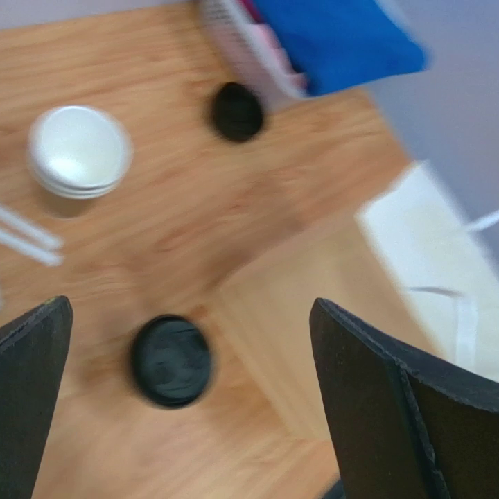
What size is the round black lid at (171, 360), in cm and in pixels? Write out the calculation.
True size ~ 8.3 cm
Edges: (171, 315), (171, 407)
Size in the image = 407 - 315 = 92 px
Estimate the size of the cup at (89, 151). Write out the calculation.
True size ~ 10.0 cm
Edges: (33, 174), (128, 137)
Size in the image = sqrt((128 - 33)**2 + (174 - 137)**2) = 102 px
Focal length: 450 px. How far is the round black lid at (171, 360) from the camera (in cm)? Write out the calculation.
Depth = focal length * true size / size in the image = 450 * 8.3 / 92 = 40.6 cm
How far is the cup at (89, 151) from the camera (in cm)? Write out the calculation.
Depth = focal length * true size / size in the image = 450 * 10.0 / 102 = 44.1 cm
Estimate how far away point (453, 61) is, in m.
0.75
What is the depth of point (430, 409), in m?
0.07
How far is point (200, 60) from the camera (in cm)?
69.5
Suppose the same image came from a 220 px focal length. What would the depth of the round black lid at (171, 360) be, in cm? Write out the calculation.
Depth = focal length * true size / size in the image = 220 * 8.3 / 92 = 19.8 cm
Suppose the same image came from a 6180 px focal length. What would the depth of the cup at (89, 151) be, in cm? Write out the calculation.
Depth = focal length * true size / size in the image = 6180 * 10.0 / 102 = 605.9 cm
